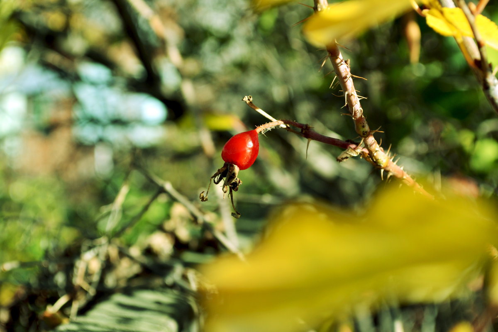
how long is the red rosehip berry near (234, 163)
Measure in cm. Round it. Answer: 3
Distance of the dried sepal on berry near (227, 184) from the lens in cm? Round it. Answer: 16
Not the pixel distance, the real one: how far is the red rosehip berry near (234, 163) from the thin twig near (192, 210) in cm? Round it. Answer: 10
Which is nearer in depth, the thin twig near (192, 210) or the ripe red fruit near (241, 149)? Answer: ripe red fruit
